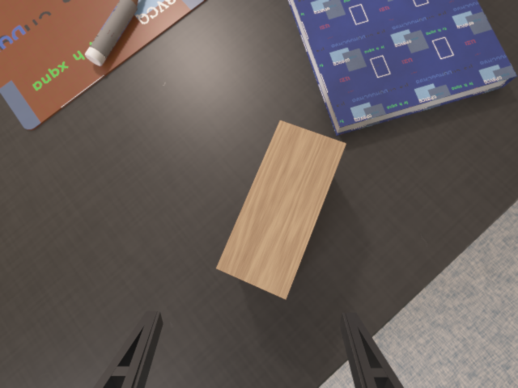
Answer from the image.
* **TCP approach distance the marker:** 25.8 centimeters
* **remaining stroke from fingertips to the surface at (73, 64):** 25.4 centimeters
* **the block camera depth:** 20.2 centimeters
* **the marker side-to-side offset relative to the gripper:** 14.1 centimeters left
* **fingers to the surface at (278, 4) forward along the tool axis:** 28.3 centimeters
* **the book lateral side relative to the gripper:** right
